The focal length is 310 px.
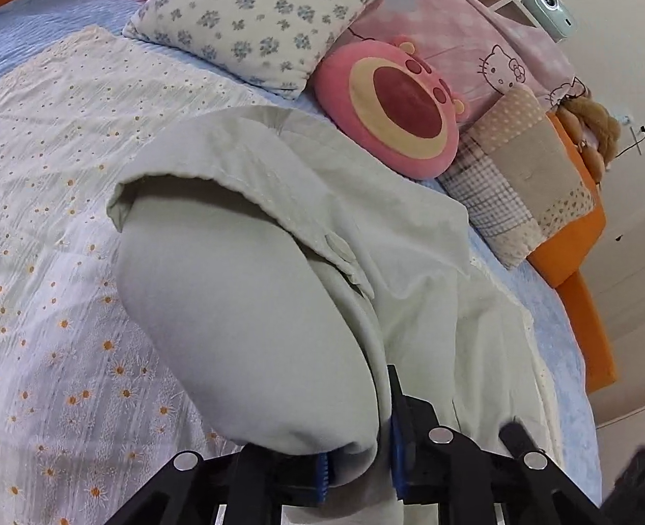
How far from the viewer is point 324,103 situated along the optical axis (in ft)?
1.868

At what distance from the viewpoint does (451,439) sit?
0.068 m

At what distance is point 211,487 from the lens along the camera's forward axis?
60 millimetres

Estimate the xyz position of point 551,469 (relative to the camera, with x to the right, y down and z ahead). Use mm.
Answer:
(55, 49, 48)

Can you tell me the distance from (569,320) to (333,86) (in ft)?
3.516

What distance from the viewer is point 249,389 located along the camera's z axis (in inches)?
2.74

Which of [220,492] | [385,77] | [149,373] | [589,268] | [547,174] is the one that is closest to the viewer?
[220,492]

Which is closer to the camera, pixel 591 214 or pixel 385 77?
pixel 385 77

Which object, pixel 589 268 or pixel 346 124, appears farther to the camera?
pixel 589 268

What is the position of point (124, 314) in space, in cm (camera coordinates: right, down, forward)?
(-13.6, 3.1, 18.1)

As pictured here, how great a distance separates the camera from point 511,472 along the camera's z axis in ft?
0.178

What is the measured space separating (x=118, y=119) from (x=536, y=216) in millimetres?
860

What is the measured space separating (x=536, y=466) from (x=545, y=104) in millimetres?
1070

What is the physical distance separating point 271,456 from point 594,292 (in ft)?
7.597

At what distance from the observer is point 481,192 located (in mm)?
685

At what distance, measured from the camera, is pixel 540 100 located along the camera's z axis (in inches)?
27.22

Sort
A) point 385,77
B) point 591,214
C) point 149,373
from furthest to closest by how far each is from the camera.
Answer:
point 591,214 → point 385,77 → point 149,373

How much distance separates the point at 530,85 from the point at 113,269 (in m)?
1.018

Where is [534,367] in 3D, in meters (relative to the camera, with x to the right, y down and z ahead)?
(0.418, 0.198, 0.488)

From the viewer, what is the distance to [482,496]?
0.045 metres

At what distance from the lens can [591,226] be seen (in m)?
0.829

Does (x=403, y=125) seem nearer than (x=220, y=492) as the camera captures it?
No

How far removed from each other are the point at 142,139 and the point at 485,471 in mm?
387
